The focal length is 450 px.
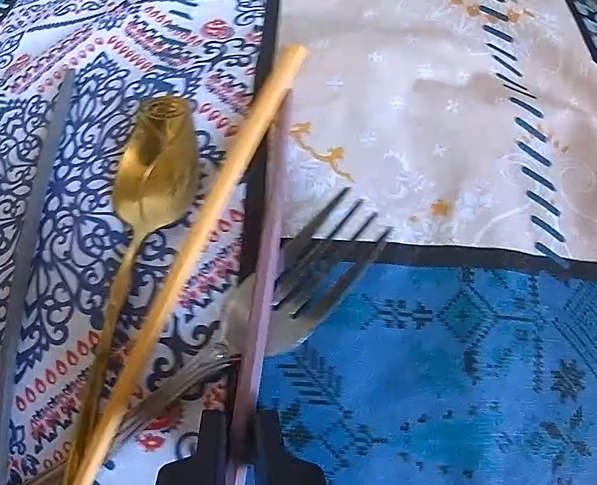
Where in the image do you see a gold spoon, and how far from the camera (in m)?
(157,161), 0.141 m

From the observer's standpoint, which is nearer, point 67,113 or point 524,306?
point 524,306

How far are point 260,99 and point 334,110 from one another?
0.027 meters

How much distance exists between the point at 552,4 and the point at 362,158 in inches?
6.77

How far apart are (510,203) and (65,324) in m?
0.159

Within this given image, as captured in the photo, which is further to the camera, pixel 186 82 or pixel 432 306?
pixel 186 82

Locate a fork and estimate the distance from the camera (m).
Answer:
(318, 271), 0.139 m

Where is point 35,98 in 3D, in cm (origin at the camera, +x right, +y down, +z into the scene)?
(-12.0, -7.3, 18.1)

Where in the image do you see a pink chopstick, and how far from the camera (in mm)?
(271, 241), 141 mm

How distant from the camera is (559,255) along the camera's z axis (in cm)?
14.0

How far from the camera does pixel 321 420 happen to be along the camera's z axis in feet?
0.398

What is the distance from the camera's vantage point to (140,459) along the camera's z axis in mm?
117

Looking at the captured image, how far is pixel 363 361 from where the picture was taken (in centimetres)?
12.8

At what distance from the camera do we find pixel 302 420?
0.399 ft

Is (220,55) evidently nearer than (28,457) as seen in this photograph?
No

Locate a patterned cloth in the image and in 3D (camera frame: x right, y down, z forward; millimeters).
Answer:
[501,388], at (63, 41, 123)

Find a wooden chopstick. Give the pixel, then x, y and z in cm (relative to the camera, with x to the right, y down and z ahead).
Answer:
[201, 234], at (-3.0, -0.3, 14.0)

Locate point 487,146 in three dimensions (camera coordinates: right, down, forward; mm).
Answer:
(71, -37, 156)

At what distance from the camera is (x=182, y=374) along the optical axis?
4.94 inches

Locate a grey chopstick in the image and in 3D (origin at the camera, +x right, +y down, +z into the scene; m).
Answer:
(33, 241), at (-0.097, -0.003, 0.147)

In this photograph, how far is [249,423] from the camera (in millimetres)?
116

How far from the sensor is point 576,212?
145 millimetres

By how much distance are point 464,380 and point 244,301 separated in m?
0.071
